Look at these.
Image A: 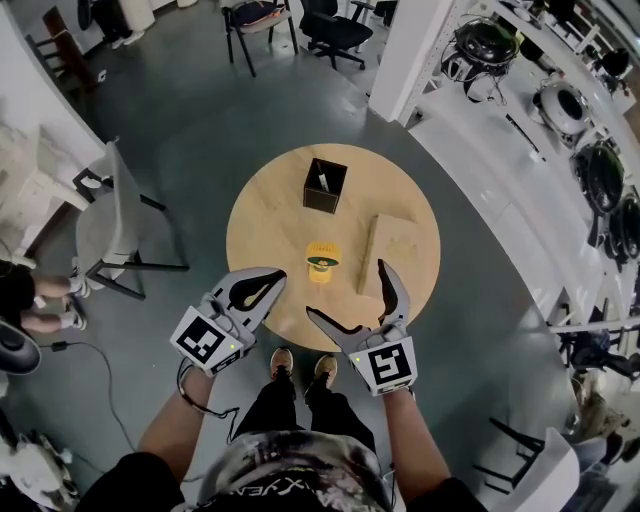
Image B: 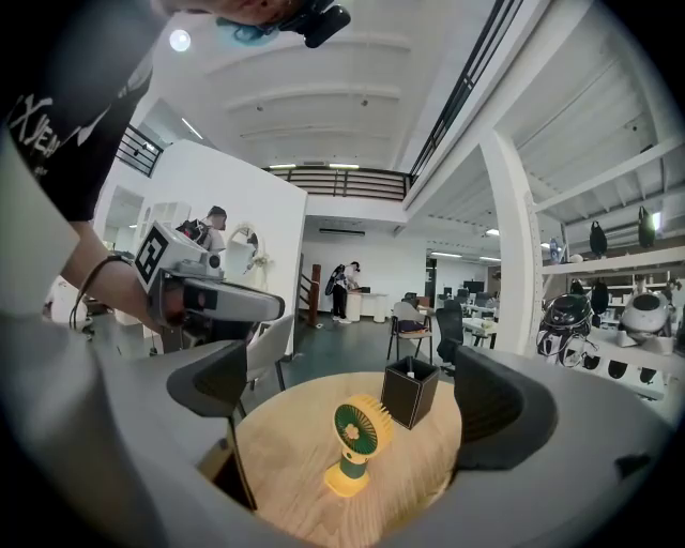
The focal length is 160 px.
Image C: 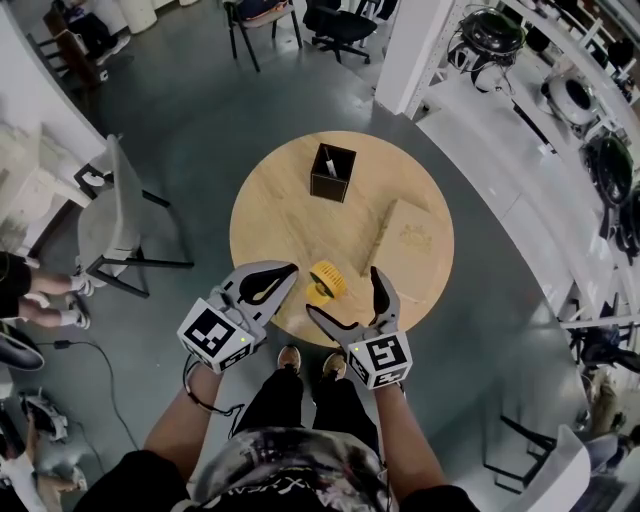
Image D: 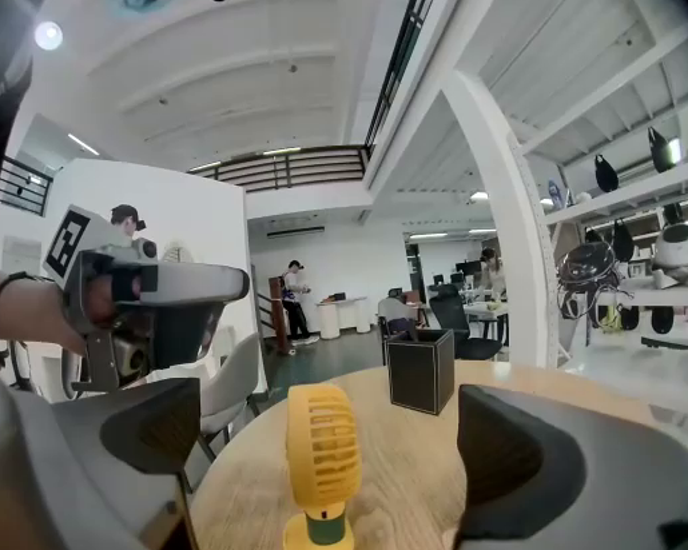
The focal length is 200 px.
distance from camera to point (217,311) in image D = 0.15 metres
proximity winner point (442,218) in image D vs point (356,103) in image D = point (356,103) in image D
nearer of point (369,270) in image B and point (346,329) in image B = point (346,329) in image B
